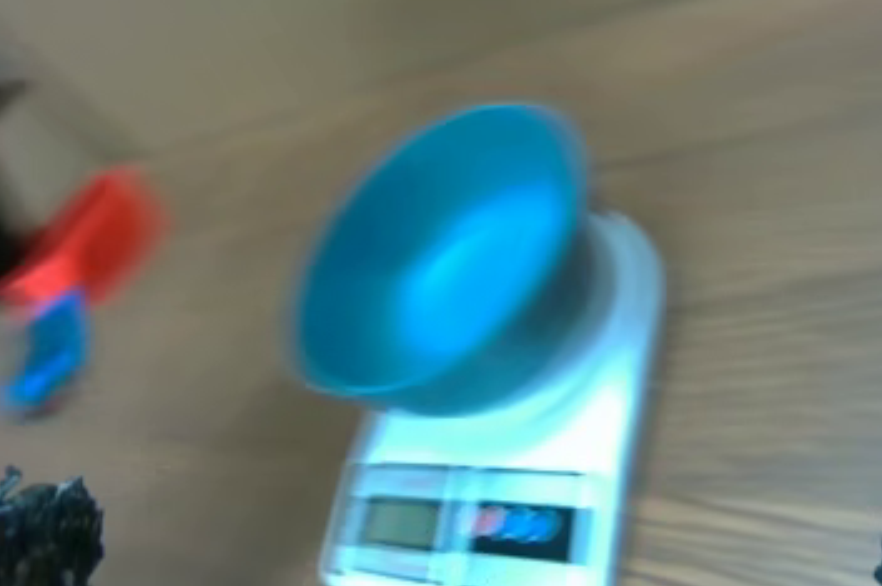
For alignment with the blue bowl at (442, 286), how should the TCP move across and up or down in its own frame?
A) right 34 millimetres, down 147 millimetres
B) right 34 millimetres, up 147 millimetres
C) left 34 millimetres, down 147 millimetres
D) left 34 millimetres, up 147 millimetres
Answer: C
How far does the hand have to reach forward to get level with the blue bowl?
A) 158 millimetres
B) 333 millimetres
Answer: B
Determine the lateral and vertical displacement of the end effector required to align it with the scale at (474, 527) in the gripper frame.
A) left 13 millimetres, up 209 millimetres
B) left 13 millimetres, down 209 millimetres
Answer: B
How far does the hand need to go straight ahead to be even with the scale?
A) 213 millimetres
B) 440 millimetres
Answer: A
